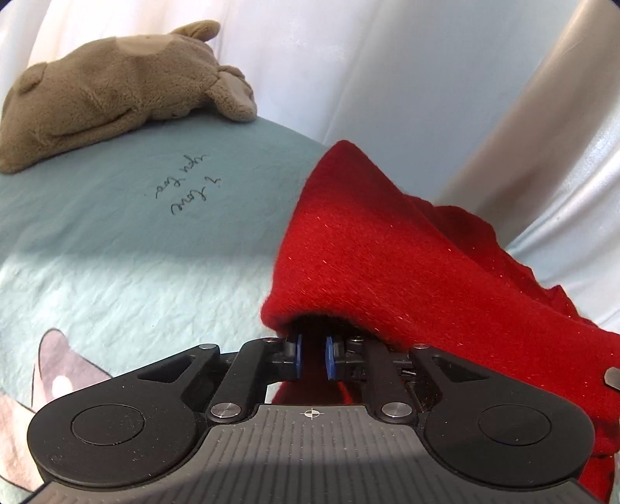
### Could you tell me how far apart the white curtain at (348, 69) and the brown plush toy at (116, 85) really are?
10.4 in

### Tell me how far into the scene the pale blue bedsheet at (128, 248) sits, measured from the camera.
6.8 in

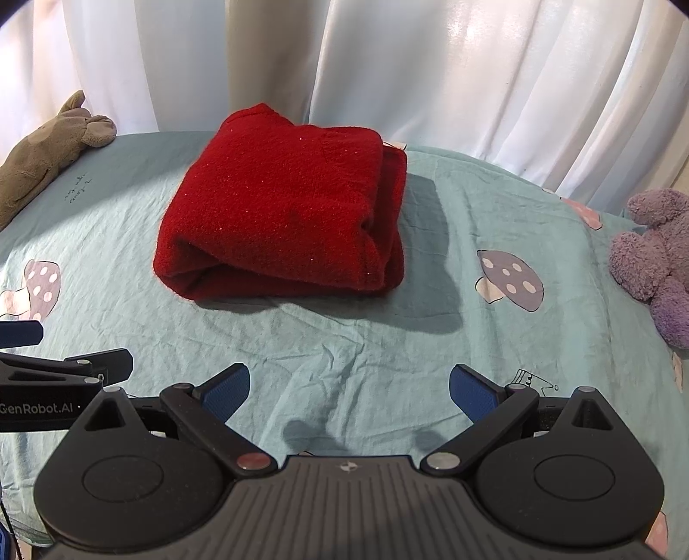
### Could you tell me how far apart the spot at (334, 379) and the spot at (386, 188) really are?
7.5 in

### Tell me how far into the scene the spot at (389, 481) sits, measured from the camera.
2.0 in

